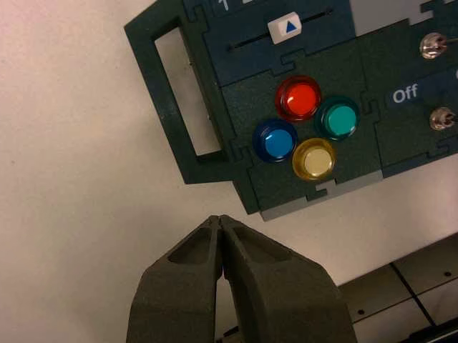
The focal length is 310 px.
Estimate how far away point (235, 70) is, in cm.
21.1
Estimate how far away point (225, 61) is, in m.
0.208
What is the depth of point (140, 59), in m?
0.207
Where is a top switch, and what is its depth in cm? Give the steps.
Position in the image: (283, 26)
Edges: (270, 34), (300, 21)
Apparent size = √((300 − 270)² + (34 − 21)²) = 33 px
Actual size ≈ 1.9 cm
Depth = focal length × actual size ÷ apparent size = 310 × 1.9 ÷ 33 = 17.8 cm
